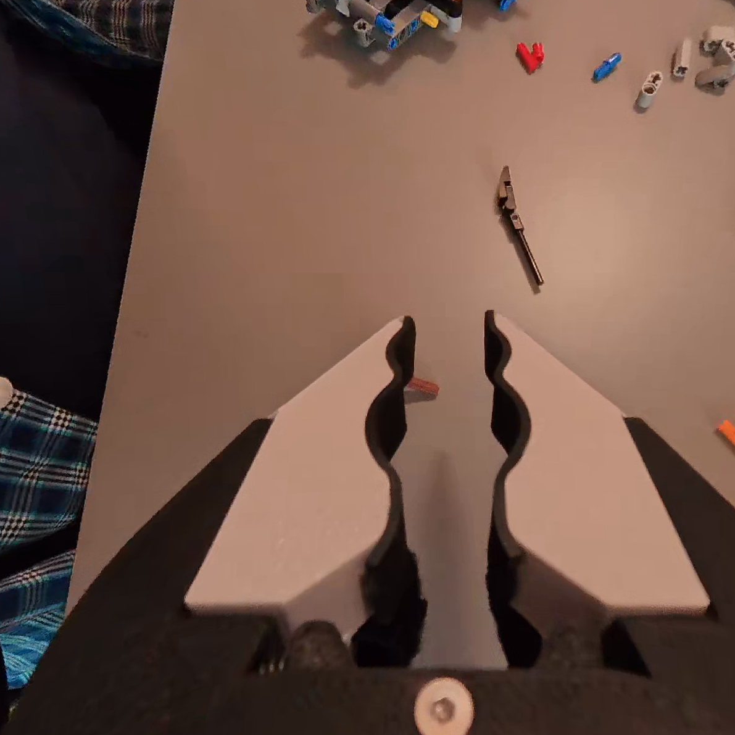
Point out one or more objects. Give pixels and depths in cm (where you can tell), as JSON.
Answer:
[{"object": "small red-brown axle", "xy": [423, 387]}, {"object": "long axle", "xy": [517, 223], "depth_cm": 21.2}]

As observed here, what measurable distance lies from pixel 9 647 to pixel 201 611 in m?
0.18

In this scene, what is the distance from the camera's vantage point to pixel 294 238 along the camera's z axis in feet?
0.77

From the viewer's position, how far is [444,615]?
0.18 metres

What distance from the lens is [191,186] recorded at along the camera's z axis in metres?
0.25

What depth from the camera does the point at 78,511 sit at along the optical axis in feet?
0.73

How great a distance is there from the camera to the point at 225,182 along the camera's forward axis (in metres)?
0.25

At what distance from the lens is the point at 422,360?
21.0 centimetres

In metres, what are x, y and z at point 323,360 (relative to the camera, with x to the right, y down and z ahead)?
(-0.016, -0.002, 0.217)

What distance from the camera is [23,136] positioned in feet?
0.69

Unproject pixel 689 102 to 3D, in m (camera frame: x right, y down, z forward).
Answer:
(0.159, -0.130, 0.220)

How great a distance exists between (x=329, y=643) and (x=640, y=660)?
3.7cm

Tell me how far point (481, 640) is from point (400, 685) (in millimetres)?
147

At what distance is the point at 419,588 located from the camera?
0.18 meters
